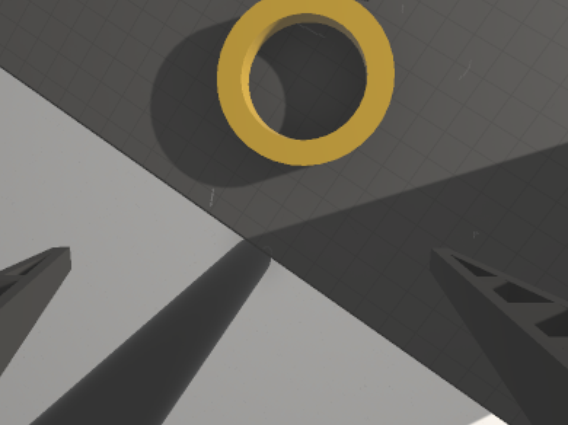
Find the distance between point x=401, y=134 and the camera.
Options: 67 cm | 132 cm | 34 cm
34 cm
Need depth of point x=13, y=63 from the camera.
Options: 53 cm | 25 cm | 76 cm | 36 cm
36 cm
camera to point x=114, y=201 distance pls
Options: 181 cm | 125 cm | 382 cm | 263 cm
125 cm
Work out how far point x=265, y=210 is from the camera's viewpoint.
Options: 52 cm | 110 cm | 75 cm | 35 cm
35 cm
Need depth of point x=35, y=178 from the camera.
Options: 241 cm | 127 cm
127 cm
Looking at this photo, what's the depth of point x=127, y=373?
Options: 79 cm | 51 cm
51 cm
